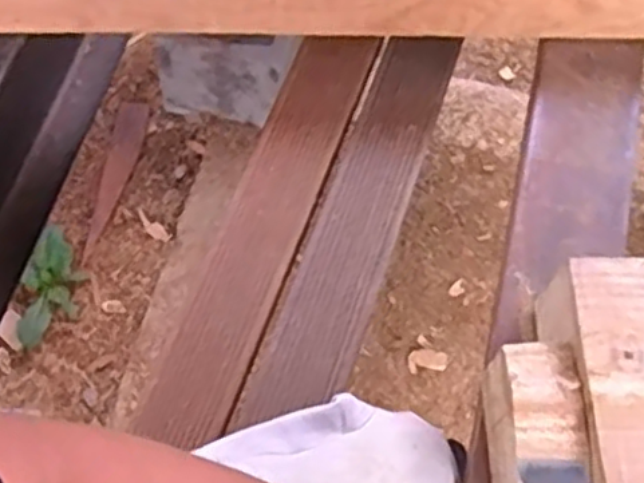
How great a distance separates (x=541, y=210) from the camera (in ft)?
2.184

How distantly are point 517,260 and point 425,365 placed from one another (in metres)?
0.979

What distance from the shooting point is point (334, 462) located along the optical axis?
53.0cm

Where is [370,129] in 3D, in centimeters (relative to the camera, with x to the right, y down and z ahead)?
(4.2, -9.8, 74.5)

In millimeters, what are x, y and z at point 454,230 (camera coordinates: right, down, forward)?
(281, -19, 1785)

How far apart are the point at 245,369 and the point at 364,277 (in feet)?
0.401

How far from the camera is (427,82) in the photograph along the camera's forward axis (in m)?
0.781

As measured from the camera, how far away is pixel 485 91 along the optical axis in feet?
6.463

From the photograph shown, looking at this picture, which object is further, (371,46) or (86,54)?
(86,54)

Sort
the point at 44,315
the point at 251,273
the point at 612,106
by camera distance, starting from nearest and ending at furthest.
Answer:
the point at 251,273
the point at 612,106
the point at 44,315

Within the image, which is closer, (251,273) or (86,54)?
(251,273)

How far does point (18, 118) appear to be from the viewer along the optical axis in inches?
34.41

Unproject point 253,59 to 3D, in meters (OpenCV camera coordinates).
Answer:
(-0.141, -0.366, 1.709)

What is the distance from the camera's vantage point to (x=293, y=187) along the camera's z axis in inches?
28.08

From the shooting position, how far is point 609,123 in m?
0.715

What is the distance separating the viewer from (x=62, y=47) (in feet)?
3.117

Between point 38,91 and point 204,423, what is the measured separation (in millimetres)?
489

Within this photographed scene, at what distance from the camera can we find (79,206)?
1.737 metres

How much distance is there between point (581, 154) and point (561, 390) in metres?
0.251

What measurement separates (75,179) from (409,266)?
2.414 ft

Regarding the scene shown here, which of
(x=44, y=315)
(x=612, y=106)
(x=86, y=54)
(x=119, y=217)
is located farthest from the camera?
(x=119, y=217)

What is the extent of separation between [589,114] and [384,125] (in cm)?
17.4

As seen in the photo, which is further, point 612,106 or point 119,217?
point 119,217
